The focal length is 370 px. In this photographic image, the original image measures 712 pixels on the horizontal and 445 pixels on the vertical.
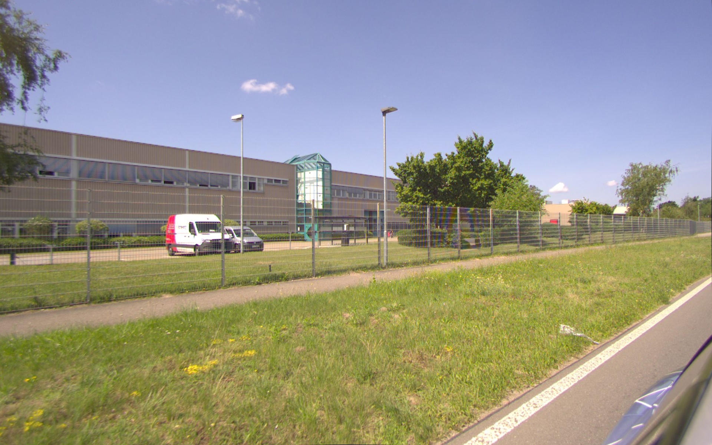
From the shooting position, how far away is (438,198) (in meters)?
28.1

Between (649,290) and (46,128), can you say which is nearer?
(649,290)

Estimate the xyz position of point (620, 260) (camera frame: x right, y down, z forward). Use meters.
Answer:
(9.97, 1.52, 13.60)

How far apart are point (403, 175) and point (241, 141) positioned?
1383 centimetres

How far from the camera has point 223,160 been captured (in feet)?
143

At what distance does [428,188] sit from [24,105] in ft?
81.1

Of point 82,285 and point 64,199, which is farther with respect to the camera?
point 64,199

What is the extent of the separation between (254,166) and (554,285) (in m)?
42.3

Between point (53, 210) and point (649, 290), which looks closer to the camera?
point (649, 290)

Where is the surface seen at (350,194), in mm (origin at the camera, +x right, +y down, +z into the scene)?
(-54, -3863, 62322)

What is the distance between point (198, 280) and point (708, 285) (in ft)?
39.8

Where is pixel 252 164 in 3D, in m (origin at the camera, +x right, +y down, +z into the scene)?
(-12.45, -6.55, 46.26)

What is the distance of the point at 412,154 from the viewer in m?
30.6

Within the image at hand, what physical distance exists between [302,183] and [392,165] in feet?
97.5

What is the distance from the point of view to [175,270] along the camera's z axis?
9116mm

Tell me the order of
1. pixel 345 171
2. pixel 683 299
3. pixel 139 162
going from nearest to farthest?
pixel 683 299 → pixel 139 162 → pixel 345 171

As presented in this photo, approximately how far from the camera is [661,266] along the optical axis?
37.8ft

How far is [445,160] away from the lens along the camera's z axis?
26.4 m

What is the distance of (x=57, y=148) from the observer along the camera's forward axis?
3245cm

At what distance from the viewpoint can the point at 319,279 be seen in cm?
955

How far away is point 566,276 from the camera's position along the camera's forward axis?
1029cm

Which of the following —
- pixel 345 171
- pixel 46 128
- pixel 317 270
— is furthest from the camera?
pixel 345 171

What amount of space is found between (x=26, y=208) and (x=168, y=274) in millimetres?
31906
